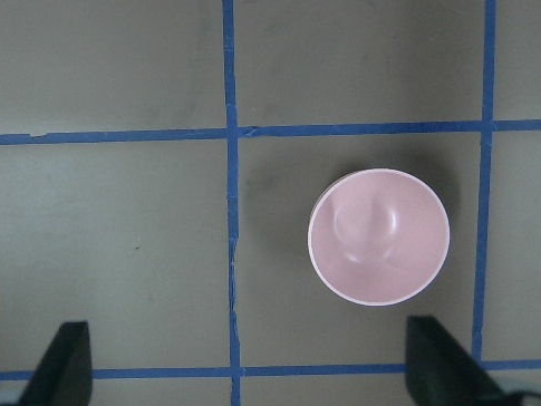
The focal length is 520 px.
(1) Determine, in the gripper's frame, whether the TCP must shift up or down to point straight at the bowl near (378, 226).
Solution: down
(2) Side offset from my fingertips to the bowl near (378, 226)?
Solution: 0.147 metres right
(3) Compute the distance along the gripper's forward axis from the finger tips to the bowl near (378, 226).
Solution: 0.324 metres
